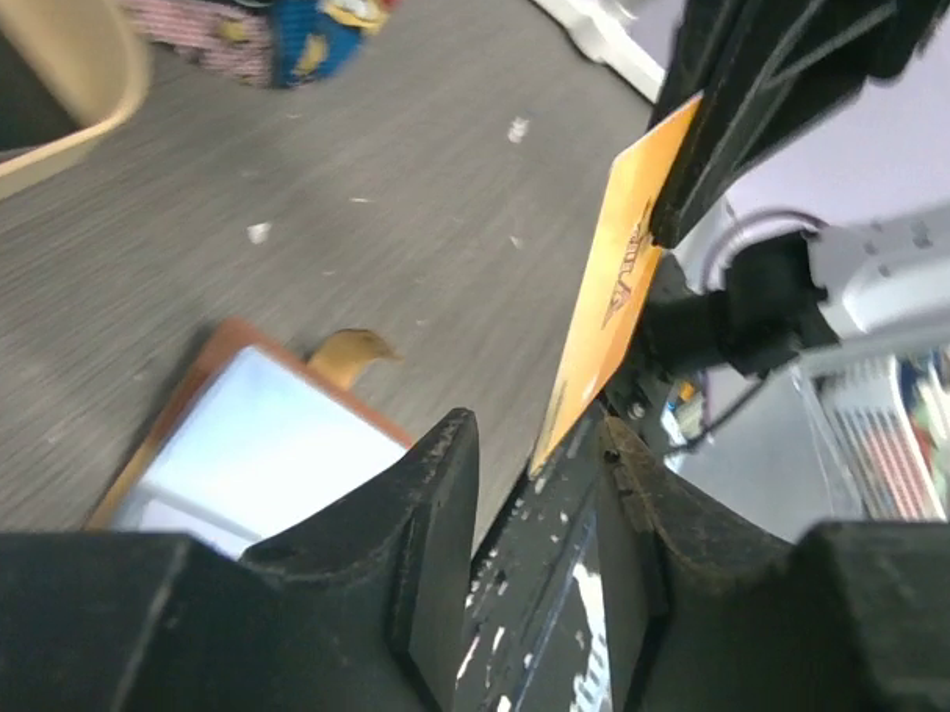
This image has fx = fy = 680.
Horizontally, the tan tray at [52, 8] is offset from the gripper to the left.
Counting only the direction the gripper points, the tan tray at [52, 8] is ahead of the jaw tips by 15.1 cm.
